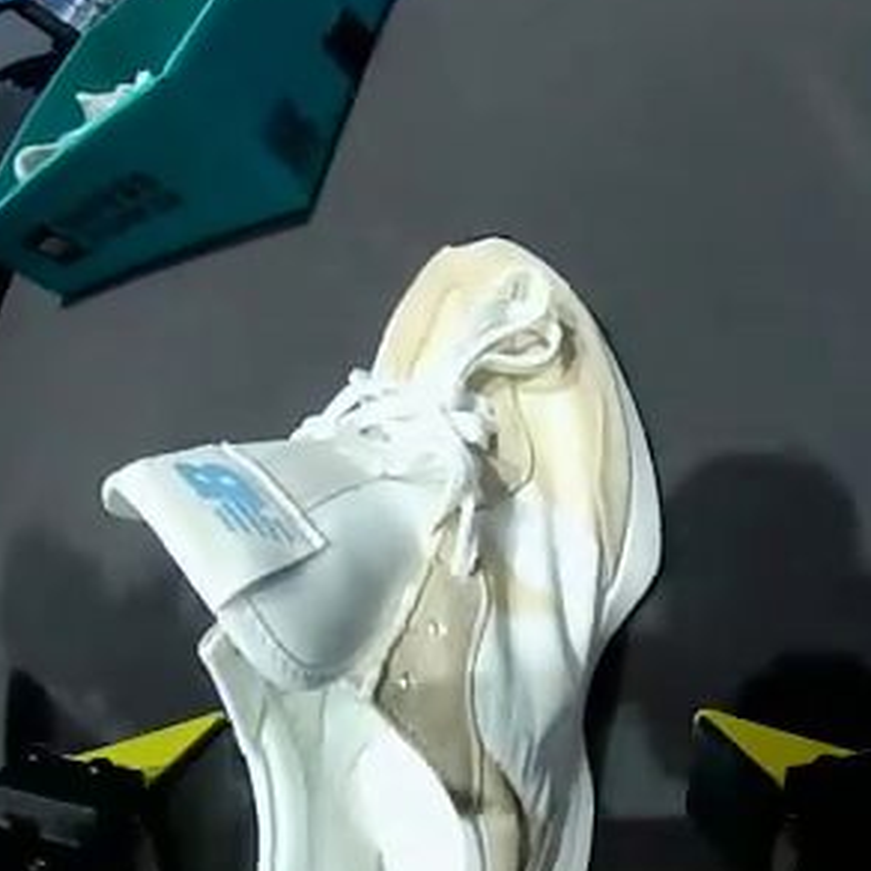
In order to be centred horizontally, the tongue would have to be shifted to the right.
the location of the tongue near <293, 541> relative to the shoe near <422, 565>, in camera left/right, up/down, forward/back: 24 mm to the left, 8 mm up and 28 mm back
